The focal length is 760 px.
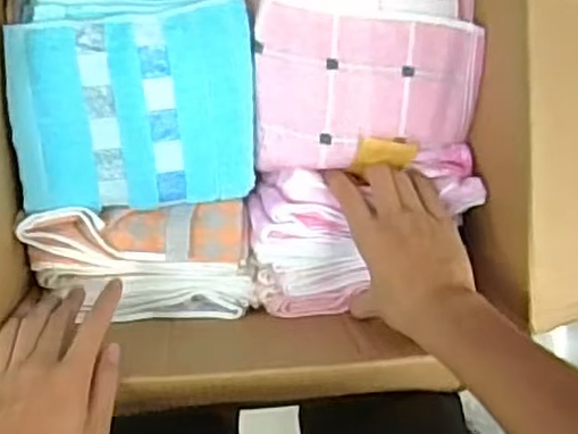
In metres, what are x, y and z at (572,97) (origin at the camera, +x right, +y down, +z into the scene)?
(0.214, -0.091, 0.579)

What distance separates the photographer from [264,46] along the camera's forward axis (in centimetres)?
61.6

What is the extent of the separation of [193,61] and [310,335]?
255mm

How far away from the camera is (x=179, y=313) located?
2.244 ft

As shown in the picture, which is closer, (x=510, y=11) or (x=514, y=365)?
(x=514, y=365)

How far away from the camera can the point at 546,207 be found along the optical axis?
22.80 inches

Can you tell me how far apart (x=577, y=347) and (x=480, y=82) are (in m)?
1.046

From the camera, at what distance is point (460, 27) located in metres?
0.623

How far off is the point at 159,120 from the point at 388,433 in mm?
307

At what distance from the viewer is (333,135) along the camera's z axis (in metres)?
0.650

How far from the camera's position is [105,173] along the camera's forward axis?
0.614 m

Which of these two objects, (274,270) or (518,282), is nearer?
(518,282)

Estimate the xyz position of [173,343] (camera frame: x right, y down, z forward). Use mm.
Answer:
(-105, 115, 685)

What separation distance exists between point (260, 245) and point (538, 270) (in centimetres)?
22.4

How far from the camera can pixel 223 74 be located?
0.613 m

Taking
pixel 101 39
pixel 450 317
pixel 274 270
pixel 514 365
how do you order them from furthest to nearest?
pixel 274 270 → pixel 101 39 → pixel 450 317 → pixel 514 365

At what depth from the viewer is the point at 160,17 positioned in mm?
598

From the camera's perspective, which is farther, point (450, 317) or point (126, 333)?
point (126, 333)

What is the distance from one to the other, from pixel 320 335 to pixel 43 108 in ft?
0.985

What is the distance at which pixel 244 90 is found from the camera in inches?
24.50

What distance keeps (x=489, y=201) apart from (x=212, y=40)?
26.5cm

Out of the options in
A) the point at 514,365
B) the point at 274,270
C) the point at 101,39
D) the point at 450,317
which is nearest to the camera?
the point at 514,365

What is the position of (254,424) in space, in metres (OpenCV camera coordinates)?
(-0.040, 0.239, 0.881)
